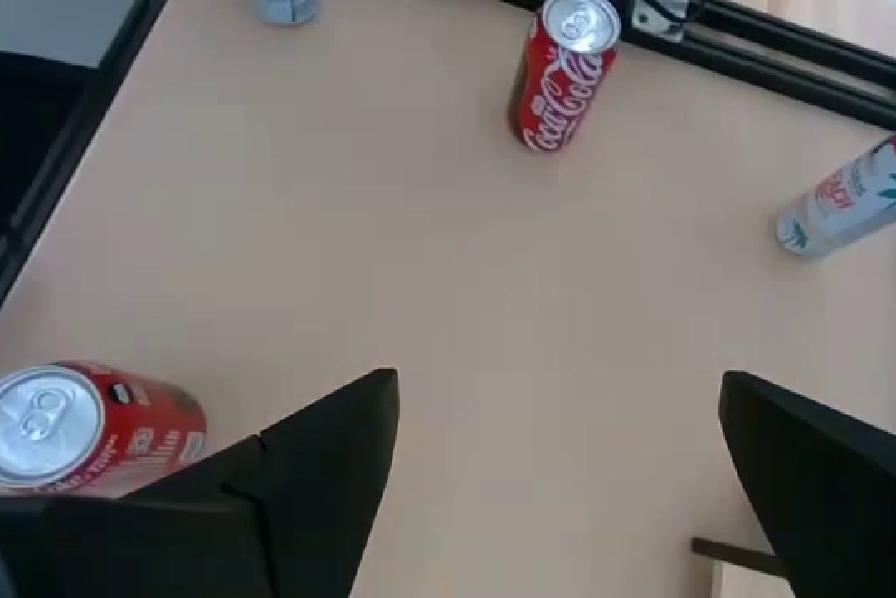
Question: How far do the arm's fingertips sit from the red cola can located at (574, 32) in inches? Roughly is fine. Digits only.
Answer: 13

